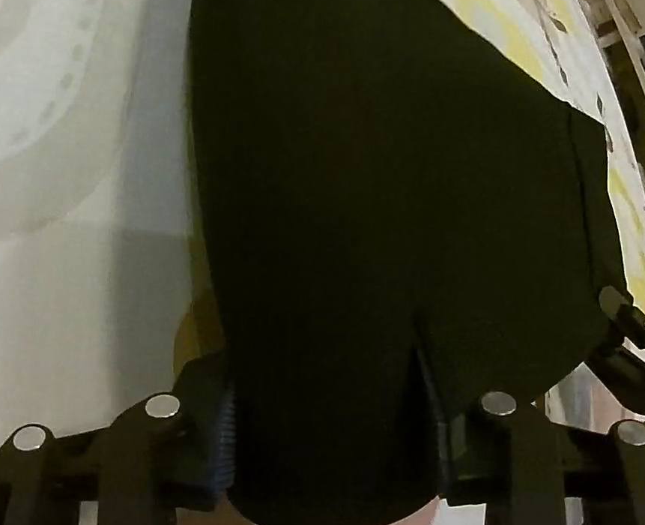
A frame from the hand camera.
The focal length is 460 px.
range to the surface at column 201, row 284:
14.4 cm
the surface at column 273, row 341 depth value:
10.1 cm
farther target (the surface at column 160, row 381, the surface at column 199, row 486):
the surface at column 160, row 381
